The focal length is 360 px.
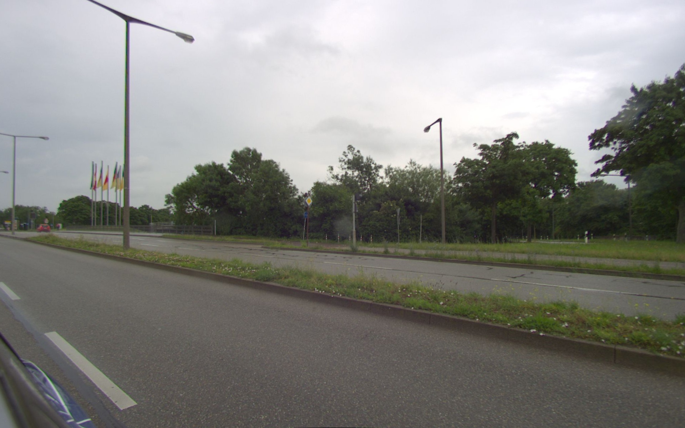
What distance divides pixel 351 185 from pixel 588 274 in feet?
113

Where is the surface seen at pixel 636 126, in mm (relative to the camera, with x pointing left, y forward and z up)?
(-27603, 32860, 7761)

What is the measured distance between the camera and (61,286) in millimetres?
8053

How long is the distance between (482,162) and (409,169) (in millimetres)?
9310

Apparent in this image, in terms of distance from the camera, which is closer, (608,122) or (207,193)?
(608,122)

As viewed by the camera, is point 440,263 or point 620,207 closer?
point 440,263

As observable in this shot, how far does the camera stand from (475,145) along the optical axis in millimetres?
34645

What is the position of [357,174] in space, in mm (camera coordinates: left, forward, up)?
(-2916, 50875, 5344)

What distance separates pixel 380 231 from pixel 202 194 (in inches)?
785

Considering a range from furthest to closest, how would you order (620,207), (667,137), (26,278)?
(620,207) → (667,137) → (26,278)

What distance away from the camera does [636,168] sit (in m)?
32.1

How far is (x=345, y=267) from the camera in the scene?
1162 cm

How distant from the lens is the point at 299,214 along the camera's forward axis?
121 feet

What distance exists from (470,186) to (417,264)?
20.1 metres

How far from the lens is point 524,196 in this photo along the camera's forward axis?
34.9 m

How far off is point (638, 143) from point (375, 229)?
22031 mm

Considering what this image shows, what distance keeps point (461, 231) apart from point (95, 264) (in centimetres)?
3602

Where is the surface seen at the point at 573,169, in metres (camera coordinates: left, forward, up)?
(-32.95, 49.54, 5.86)

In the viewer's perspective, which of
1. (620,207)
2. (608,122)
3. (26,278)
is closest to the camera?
(26,278)

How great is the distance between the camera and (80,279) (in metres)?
9.01

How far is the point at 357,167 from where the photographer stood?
4993 centimetres

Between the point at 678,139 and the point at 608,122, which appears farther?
the point at 608,122

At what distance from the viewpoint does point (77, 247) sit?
58.8 feet
